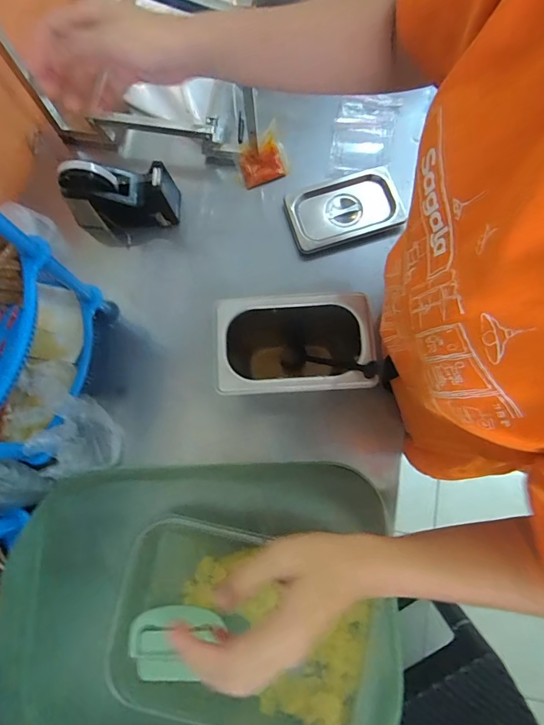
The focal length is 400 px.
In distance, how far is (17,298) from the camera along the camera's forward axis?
17.69 inches

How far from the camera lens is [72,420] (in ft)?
1.632

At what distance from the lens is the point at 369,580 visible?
0.920 ft

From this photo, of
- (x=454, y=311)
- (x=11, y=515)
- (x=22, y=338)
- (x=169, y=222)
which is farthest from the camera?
(x=169, y=222)

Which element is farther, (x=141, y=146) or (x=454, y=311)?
(x=141, y=146)

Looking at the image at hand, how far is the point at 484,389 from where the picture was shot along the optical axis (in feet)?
0.821

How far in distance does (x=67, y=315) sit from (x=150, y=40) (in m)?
0.392

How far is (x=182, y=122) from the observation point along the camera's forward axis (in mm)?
634

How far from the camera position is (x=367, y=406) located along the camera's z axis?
0.569 m

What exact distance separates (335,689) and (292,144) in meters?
0.786

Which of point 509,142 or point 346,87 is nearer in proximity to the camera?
point 509,142

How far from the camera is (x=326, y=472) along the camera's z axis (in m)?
0.535

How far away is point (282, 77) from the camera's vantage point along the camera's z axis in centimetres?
39.0

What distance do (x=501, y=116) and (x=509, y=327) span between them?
0.124m

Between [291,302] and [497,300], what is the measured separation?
0.252m

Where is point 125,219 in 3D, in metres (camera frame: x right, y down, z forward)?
(-0.226, -0.222, 0.614)

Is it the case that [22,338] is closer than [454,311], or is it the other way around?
[454,311]

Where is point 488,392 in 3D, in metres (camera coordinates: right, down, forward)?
(0.135, 0.019, 0.249)

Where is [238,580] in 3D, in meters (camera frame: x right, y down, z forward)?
(-0.022, 0.145, 0.264)

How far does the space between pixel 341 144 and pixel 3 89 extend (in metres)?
0.516

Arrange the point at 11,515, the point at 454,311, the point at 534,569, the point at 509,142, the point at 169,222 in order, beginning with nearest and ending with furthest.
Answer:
the point at 509,142 → the point at 454,311 → the point at 534,569 → the point at 11,515 → the point at 169,222

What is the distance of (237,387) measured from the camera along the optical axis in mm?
436

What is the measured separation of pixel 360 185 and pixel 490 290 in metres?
0.451
